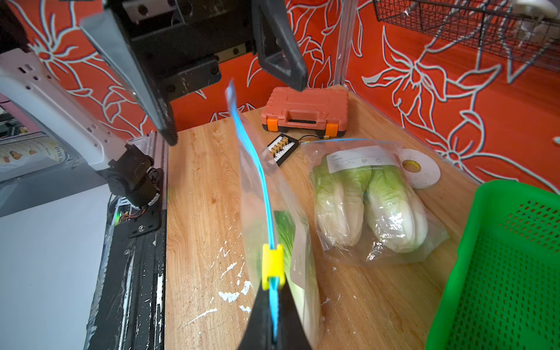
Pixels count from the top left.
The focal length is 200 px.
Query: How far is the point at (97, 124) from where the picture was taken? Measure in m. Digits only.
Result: 0.372
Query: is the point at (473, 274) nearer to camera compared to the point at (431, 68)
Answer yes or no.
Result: Yes.
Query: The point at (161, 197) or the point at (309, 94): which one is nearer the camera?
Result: point at (161, 197)
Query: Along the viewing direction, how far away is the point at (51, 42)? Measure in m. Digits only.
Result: 0.500
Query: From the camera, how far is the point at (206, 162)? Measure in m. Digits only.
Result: 0.597
